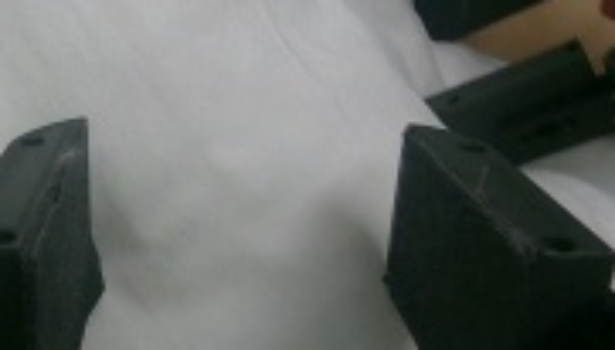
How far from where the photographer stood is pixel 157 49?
12.2 cm

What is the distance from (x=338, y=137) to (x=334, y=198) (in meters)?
0.01

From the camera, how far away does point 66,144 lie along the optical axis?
96 millimetres

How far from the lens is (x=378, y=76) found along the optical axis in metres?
0.14

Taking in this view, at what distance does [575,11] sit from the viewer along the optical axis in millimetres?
288

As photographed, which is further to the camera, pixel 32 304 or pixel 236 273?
pixel 236 273

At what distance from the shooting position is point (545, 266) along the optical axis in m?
0.07

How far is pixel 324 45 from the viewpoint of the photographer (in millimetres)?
137

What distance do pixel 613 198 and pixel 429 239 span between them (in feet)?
0.36

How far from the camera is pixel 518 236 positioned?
0.08m

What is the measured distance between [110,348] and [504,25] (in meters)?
0.21

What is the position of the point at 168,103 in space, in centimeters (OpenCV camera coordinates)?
(-2.3, -1.2, 11.9)

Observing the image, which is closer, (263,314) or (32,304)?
(32,304)

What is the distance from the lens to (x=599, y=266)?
7.5 cm

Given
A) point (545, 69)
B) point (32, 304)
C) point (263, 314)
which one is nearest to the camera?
point (32, 304)

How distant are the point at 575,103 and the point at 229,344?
11.5 cm

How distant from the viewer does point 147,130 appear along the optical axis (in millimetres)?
117

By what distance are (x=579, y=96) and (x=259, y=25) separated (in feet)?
0.29

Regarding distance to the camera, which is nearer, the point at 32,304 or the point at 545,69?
the point at 32,304

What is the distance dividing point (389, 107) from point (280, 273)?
43mm

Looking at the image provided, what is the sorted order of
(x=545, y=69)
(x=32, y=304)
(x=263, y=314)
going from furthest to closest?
(x=545, y=69)
(x=263, y=314)
(x=32, y=304)

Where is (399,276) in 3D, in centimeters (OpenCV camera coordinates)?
(1.2, 1.4, 10.4)

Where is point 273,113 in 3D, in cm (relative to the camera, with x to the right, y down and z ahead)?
(-0.6, -1.0, 12.5)
